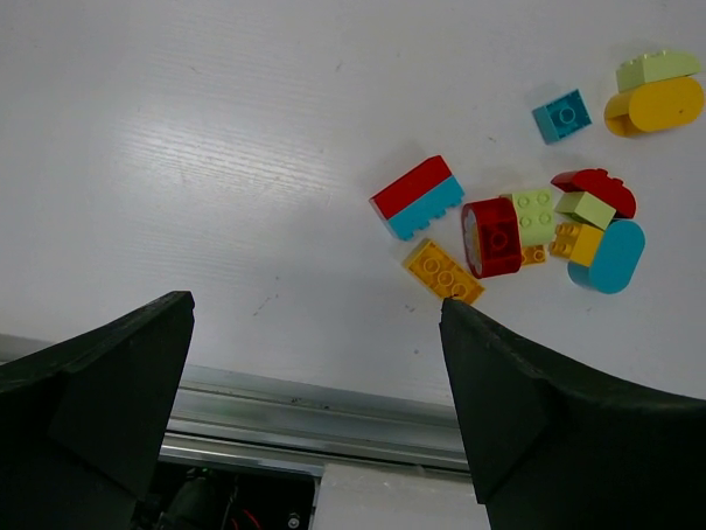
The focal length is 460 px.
Which way does the lime green studded brick located at (580, 206) slide in the picture if it's pulled away from the yellow brick located at (430, 264), left or right? Right
If the robot must leave behind whichever item appears nearer the bottom of the photo, which of the yellow brick located at (430, 264) or the blue brick located at (564, 116) does it take? The blue brick
If the yellow brick located at (430, 264) and the blue brick located at (564, 116) got mixed up and traded places, where would the yellow brick located at (430, 264) sit relative to the blue brick located at (564, 116) afterward, right or left? Right
